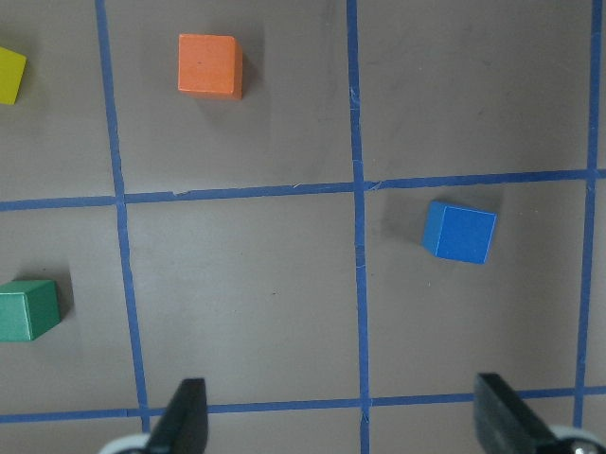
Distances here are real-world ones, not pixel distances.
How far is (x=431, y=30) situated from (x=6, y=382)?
0.580m

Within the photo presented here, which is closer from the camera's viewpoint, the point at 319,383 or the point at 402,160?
the point at 402,160

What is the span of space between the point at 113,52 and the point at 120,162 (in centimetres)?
10.6

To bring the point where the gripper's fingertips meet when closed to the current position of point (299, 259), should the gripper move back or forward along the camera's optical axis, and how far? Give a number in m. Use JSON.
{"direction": "forward", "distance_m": 0.298}

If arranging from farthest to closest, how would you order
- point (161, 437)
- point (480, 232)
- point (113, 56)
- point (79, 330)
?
point (79, 330), point (113, 56), point (480, 232), point (161, 437)

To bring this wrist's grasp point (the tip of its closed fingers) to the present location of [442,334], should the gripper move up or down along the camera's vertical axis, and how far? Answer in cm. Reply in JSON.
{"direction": "down", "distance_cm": 5.7}

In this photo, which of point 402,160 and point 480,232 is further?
point 402,160

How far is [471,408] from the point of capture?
484mm

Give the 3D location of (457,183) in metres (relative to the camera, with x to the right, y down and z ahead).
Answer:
(0.154, -0.044, 0.444)

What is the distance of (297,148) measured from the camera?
44.0 cm

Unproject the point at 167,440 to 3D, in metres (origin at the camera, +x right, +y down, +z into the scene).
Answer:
(-0.035, 0.054, 0.111)

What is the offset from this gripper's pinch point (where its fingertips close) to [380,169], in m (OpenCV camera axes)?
(0.064, -0.115, 0.283)

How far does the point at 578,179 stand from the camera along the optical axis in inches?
17.46

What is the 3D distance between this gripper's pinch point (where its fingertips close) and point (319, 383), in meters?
0.339

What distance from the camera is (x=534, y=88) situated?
0.429 meters

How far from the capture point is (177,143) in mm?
440

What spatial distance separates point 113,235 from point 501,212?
0.399 m

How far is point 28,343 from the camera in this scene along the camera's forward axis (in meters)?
0.474

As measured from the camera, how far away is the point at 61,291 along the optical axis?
46.5 cm

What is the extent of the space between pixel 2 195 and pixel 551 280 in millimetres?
575

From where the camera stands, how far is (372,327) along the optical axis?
470 millimetres

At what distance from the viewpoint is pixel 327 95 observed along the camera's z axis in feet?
1.416

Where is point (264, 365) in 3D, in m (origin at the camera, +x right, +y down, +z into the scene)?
(-0.044, 0.150, 0.477)

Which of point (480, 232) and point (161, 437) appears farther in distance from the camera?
point (480, 232)

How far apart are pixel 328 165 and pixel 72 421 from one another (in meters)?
0.400

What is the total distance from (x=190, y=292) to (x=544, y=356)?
0.386m

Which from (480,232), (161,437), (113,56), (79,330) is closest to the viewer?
(161,437)
